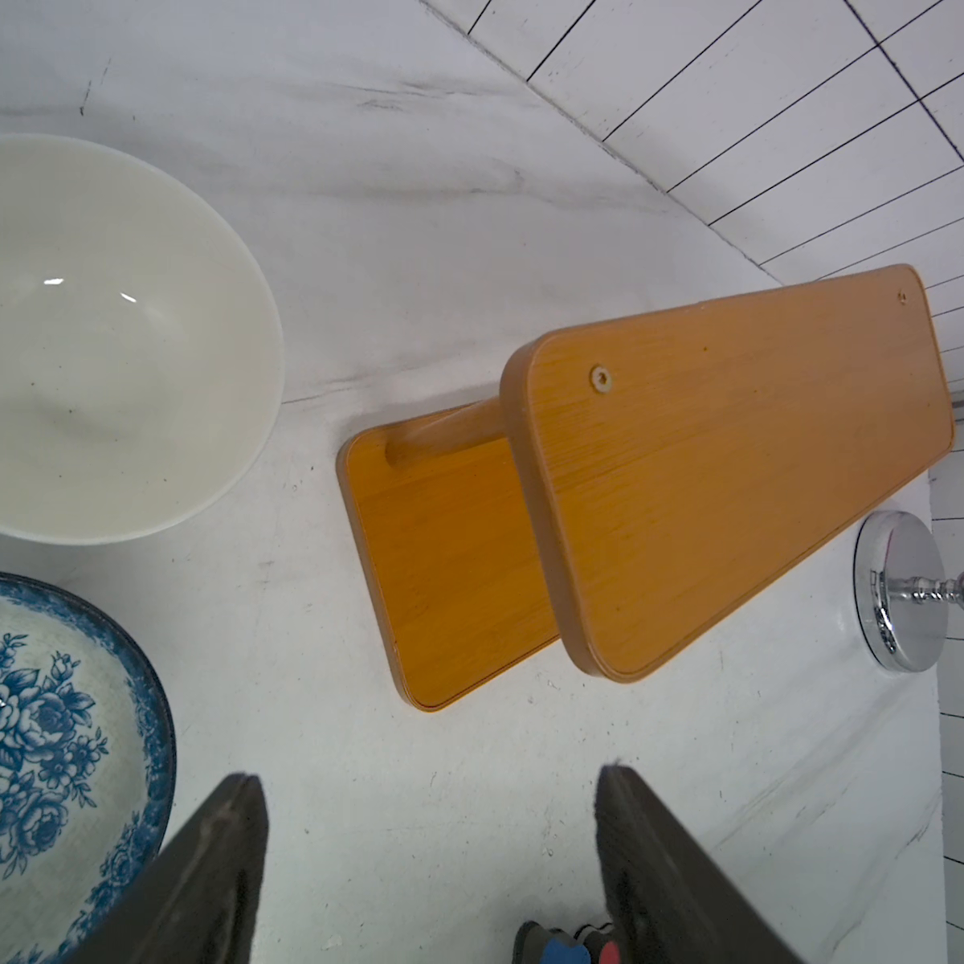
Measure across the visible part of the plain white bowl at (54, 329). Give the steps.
Real size ≈ 11.5 cm
Edge pixels: (52, 136), (52, 541)
Size in pixels = 541 − 136 = 405 px
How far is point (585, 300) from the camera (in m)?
0.369
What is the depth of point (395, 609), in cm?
26.5
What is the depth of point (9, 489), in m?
0.168
